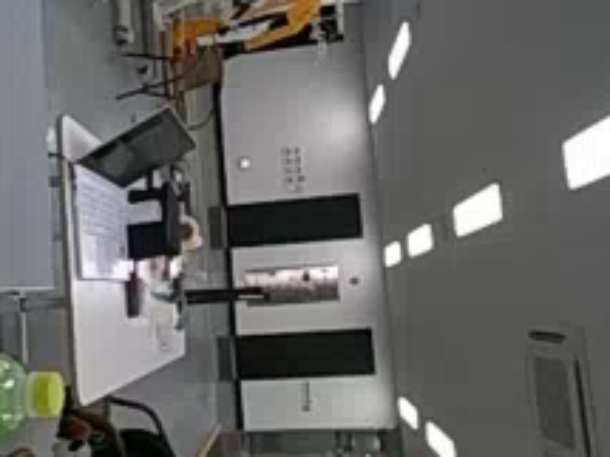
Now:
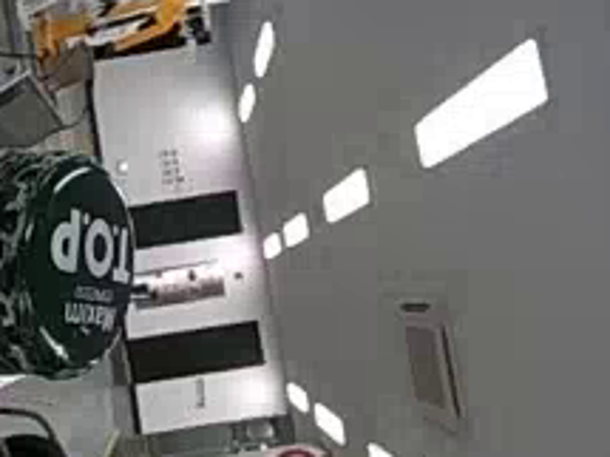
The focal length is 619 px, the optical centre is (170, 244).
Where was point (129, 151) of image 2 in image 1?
[251, 149]
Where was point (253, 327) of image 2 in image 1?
[367, 335]
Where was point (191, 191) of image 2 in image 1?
[312, 191]
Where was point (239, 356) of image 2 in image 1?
[349, 363]
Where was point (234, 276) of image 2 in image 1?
[350, 281]
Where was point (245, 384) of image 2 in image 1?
[353, 392]
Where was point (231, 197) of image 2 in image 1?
[353, 200]
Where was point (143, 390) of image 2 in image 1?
[247, 387]
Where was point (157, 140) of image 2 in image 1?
[281, 138]
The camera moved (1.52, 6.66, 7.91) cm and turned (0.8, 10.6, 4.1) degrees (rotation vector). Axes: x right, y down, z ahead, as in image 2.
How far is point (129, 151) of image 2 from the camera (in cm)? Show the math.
Match in image 1: (251, 149)
Lens distortion: small
With the camera's turn undone = (251, 149) rotated by (-0.8, -10.6, -4.1) degrees = (129, 157)
Parallax in y = 157 − 151 = 6 px, too small to triangulate
Depth by eye ≈ 789.9 cm
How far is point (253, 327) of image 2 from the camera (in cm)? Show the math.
Match in image 1: (367, 335)
Lens distortion: small
With the camera's turn undone = (367, 335) rotated by (-0.8, -10.6, -4.1) degrees = (253, 330)
Parallax in y = 330 − 327 = 3 px, too small to triangulate
Depth by eye ≈ 808.4 cm
